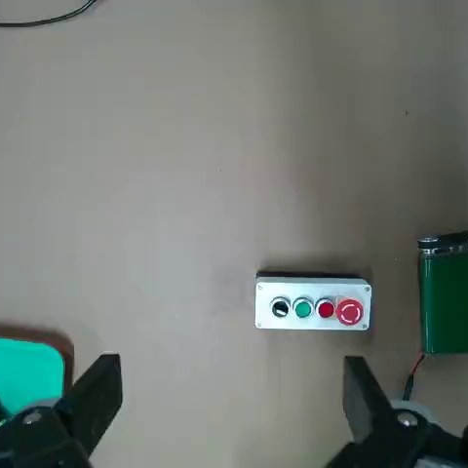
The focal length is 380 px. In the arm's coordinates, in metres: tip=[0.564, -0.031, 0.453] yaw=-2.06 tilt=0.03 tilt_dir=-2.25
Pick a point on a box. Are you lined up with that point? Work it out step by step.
Box: at (312, 305)
Going straight down, the gripper lands at: (246, 233)
Offset right in the picture: about 0.095 m
Offset up in the picture: about -0.098 m
Picture right, in the arm's axes = (cos(yaw), sin(yaw)) = (cos(-2.06), sin(-2.06)) = (-0.470, -0.883)
Picture up, in the arm's axes = (-sin(yaw), cos(yaw)) = (0.883, -0.470)
Move = offset right * picture right + offset up * picture up = 0.095 * (-0.470, -0.883) + (-0.098) * (0.883, -0.470) = (-0.131, -0.038) m
Goal = tip + move = (0.564, -0.031) + (-0.131, -0.038) = (0.433, -0.069) m
Distance to move = sqrt((-0.131)^2 + (-0.038)^2) = 0.136 m
Lined up (within 0.02 m)? 0.136 >= 0.02, so no
